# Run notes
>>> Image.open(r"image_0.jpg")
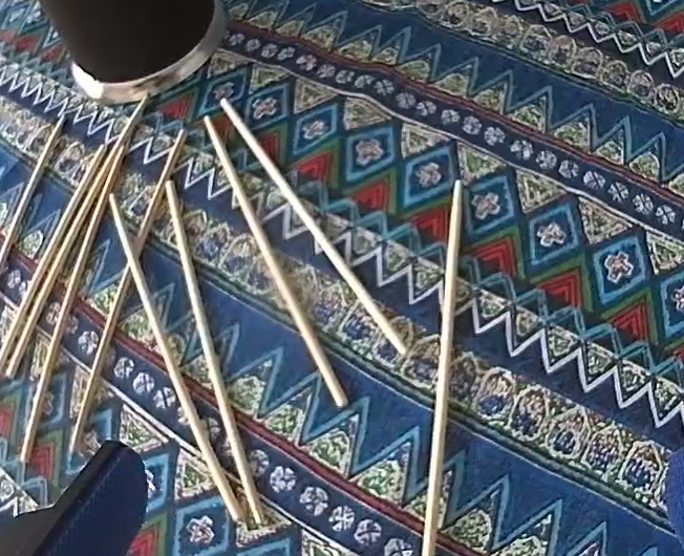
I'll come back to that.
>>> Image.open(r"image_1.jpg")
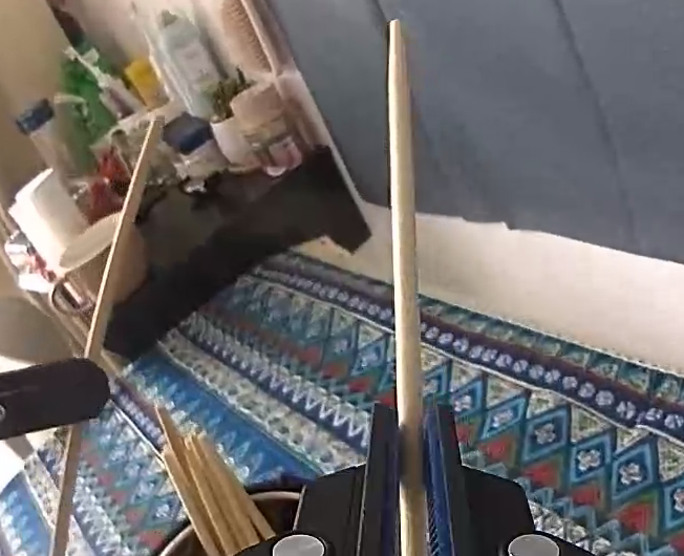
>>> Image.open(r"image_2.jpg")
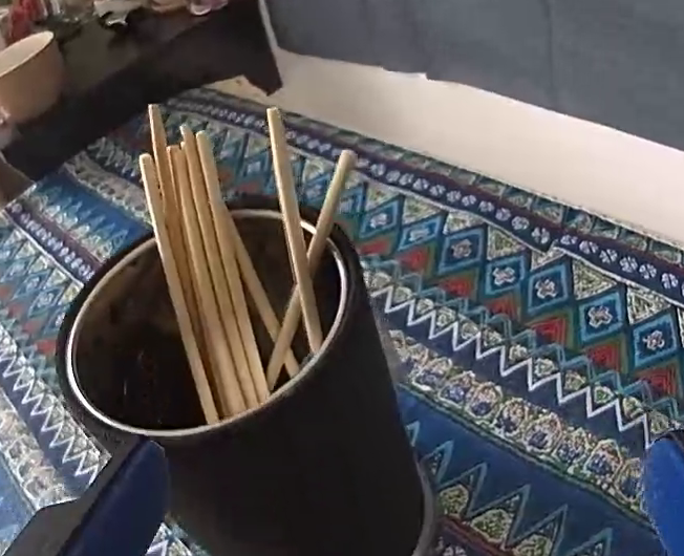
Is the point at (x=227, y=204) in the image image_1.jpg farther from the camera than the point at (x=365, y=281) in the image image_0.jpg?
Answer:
Yes
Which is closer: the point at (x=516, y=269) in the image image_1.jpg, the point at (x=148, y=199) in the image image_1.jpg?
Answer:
point at (x=516, y=269) in the image image_1.jpg
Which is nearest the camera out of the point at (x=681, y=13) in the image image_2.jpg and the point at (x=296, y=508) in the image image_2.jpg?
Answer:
point at (x=296, y=508) in the image image_2.jpg
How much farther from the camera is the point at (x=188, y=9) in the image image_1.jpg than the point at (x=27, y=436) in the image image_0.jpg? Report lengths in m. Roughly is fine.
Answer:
0.50
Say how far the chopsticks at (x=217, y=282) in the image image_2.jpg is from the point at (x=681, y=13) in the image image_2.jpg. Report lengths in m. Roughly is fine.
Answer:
0.36
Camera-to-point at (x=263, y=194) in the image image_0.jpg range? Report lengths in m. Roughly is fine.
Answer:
0.35
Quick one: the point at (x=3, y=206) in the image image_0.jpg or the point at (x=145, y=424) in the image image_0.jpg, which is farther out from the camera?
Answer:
point at (x=3, y=206) in the image image_0.jpg
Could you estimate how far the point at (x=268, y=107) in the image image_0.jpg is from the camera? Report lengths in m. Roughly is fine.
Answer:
0.38
